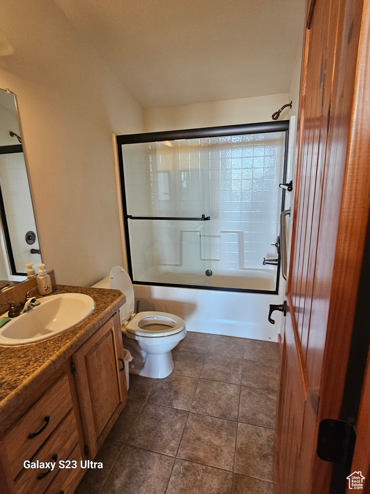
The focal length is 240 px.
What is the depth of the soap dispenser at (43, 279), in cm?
144.9
